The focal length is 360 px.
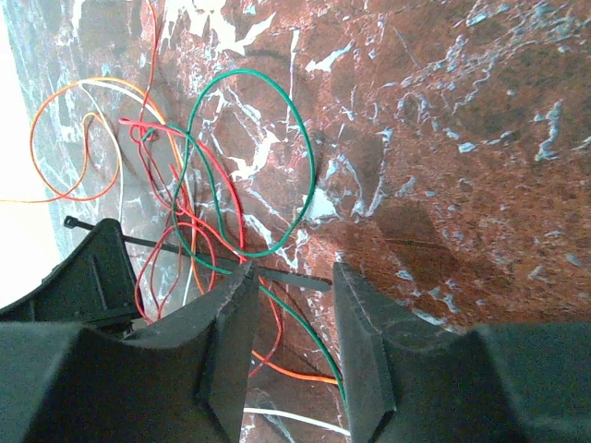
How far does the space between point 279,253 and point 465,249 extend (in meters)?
0.091

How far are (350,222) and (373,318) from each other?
62 millimetres

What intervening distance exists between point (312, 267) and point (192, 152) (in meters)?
0.106

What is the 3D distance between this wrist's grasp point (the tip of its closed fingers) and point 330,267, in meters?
0.021

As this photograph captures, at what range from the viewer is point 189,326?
3.11 inches

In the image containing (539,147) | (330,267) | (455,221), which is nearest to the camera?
(539,147)

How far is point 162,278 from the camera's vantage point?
299 mm

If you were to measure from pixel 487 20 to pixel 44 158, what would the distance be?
1.929ft

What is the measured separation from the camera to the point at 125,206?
321 mm

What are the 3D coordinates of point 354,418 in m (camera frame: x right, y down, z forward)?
(0.015, 0.052, 0.096)

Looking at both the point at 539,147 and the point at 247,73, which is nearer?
the point at 539,147

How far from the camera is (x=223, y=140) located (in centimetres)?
18.9

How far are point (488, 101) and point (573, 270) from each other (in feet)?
0.163

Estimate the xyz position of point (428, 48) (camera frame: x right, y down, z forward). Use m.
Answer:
(0.038, -0.051, 0.105)

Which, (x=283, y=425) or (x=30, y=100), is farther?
(x=30, y=100)

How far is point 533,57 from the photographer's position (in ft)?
0.289

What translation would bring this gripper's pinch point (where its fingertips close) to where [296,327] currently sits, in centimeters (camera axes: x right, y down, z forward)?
(0.5, 3.4, 3.5)

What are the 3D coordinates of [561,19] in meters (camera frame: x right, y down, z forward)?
(0.061, -0.047, 0.083)

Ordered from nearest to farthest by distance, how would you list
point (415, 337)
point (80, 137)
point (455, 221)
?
point (415, 337), point (455, 221), point (80, 137)

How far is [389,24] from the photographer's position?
11.2cm

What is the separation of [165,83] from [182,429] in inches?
8.08

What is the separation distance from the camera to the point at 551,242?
3.72 inches

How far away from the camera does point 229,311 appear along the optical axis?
0.090 m

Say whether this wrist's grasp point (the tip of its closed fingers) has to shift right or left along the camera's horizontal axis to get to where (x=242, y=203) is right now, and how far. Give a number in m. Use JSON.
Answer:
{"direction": "left", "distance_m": 0.024}

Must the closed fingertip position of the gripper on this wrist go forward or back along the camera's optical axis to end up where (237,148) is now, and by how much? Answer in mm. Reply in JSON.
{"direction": "forward", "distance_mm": 33}

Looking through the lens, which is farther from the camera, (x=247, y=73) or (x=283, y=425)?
(x=283, y=425)

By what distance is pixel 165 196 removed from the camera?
25.7cm
